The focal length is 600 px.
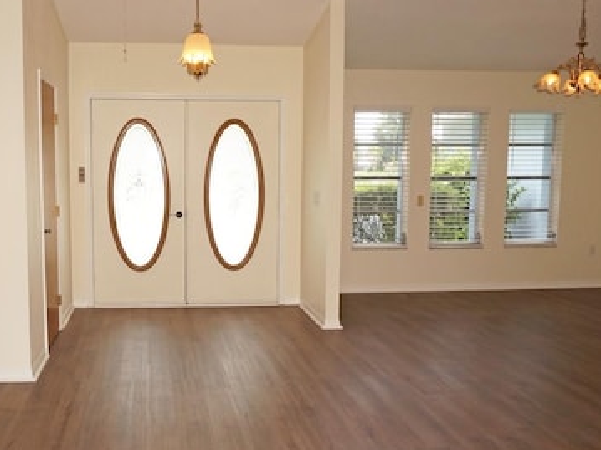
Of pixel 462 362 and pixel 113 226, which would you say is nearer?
pixel 462 362

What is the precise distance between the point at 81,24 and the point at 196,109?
1418 millimetres

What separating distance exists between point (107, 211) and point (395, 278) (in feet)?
11.7

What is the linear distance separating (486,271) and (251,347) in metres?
3.97

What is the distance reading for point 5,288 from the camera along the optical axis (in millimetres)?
3804

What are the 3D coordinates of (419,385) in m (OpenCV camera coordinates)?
(0.78, 1.08, 4.11)

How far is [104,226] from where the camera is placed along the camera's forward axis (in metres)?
6.22

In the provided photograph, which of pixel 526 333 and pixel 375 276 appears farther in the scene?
pixel 375 276

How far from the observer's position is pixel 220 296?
6.51m

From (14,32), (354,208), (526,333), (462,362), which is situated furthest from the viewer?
(354,208)

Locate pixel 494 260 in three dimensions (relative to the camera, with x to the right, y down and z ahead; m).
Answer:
(2.37, 0.45, 7.82)

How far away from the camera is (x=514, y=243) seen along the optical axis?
787 centimetres

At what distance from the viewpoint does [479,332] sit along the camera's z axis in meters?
5.66

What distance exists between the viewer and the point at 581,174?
7.94 m

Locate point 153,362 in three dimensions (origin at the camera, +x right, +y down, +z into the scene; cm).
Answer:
(-111, 103, 438)

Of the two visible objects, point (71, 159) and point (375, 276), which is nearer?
point (71, 159)

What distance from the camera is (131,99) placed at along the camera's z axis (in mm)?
6201

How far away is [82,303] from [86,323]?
749 mm

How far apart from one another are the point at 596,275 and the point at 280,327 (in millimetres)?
4655

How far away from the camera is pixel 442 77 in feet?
24.6

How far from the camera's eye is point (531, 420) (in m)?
3.57

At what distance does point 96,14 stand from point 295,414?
4050 mm

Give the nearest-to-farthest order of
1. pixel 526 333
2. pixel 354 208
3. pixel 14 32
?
pixel 14 32
pixel 526 333
pixel 354 208
